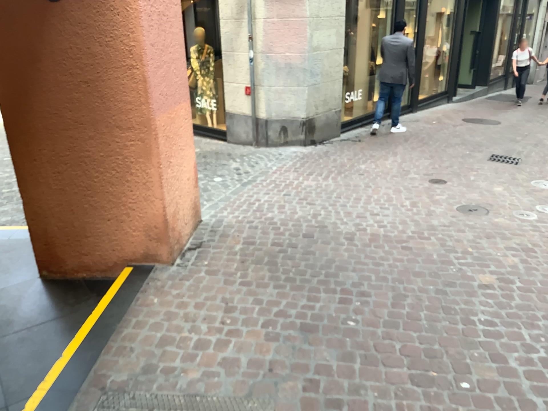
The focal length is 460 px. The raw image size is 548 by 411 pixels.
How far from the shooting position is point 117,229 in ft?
10.3

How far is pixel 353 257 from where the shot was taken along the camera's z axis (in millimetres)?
3334

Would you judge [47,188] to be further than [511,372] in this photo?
Yes

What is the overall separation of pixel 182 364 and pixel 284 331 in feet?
1.85

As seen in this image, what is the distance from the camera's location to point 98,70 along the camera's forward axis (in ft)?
8.97

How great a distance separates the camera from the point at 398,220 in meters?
4.03

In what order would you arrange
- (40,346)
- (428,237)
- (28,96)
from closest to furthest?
1. (40,346)
2. (28,96)
3. (428,237)

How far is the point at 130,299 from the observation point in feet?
8.96

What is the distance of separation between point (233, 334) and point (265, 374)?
356 millimetres

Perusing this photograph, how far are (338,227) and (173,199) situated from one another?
141 centimetres

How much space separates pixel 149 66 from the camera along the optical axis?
2.75 metres

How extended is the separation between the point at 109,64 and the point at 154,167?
66cm

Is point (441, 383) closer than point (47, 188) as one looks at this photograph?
Yes

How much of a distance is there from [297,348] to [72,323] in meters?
1.35

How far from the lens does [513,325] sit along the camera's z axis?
8.31 feet

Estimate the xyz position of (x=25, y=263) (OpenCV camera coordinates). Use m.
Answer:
(-1.85, 0.44, 3.51)

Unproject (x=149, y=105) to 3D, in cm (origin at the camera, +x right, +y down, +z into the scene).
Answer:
(-73, -61, 281)

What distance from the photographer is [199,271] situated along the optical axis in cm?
310

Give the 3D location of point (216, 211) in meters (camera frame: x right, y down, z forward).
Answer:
(-0.49, 0.06, 4.22)

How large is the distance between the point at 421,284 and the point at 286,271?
871 millimetres

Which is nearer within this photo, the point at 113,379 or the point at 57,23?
the point at 113,379

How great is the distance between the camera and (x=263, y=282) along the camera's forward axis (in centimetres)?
296

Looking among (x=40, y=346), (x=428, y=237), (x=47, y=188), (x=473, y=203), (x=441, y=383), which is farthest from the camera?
(x=473, y=203)
